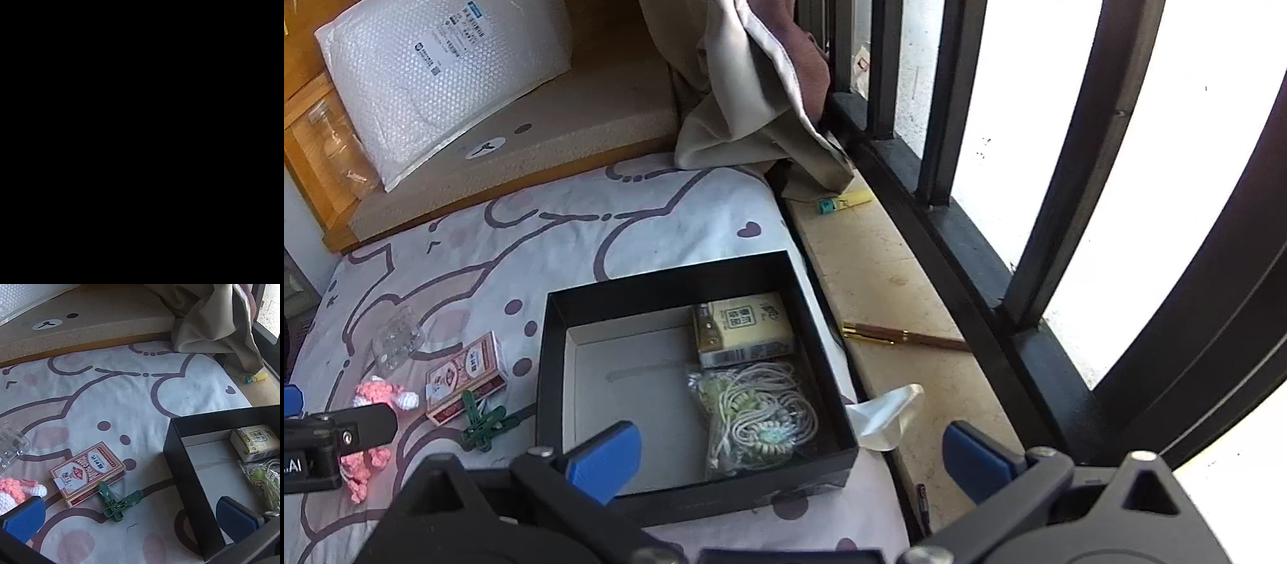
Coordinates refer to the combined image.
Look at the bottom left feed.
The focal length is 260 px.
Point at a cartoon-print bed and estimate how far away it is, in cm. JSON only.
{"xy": [96, 392], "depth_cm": 46.0}
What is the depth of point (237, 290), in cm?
42.4
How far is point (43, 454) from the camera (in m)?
0.375
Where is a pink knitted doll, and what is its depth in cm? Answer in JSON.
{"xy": [6, 492], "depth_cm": 28.6}
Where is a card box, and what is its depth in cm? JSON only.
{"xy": [88, 473], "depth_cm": 33.2}
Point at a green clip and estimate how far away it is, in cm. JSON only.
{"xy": [118, 502], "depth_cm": 30.8}
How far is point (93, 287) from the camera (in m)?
0.661
